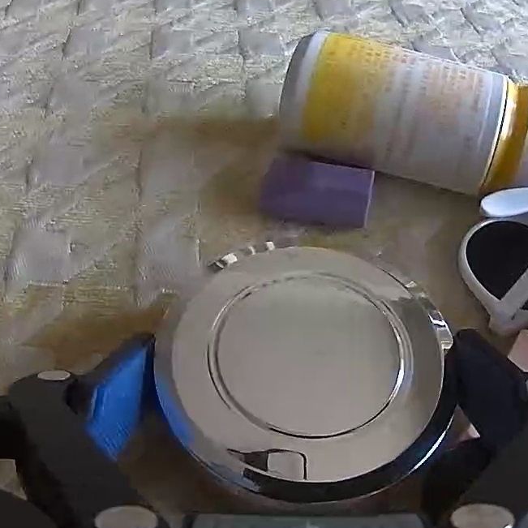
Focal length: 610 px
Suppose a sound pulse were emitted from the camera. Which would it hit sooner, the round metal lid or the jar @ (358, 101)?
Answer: the round metal lid
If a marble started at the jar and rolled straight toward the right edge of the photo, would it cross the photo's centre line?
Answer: no
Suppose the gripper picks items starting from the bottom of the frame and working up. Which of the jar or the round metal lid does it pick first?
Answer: the round metal lid
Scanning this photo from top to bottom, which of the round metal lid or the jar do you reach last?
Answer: the round metal lid
